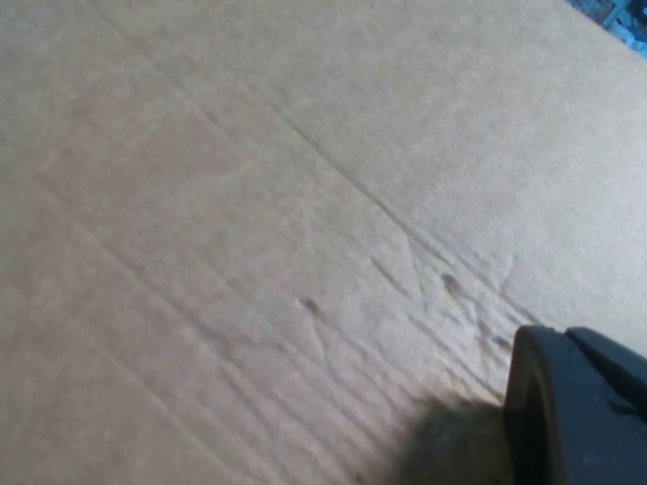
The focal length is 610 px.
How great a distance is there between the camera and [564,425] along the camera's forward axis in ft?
0.265

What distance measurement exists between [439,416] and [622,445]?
40 millimetres

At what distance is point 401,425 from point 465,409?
0.014 m

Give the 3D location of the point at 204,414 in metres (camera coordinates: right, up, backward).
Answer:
(-0.020, -0.027, -0.101)

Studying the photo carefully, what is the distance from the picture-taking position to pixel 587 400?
88 millimetres

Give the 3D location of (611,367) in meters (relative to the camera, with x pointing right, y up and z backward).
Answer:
(0.043, -0.018, -0.094)

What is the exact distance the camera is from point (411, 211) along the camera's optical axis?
0.135m

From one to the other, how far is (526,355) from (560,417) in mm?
22

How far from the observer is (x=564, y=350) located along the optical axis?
0.100 m

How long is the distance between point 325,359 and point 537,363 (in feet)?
0.119

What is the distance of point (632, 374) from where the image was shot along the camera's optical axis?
0.094 m

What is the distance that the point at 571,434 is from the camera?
0.079m

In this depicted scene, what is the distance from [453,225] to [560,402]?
0.057 meters

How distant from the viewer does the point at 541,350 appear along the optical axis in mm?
99

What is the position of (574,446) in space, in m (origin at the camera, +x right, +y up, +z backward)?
(0.031, -0.024, -0.076)

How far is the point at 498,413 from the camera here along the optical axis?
0.117 meters

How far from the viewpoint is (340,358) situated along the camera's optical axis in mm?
112
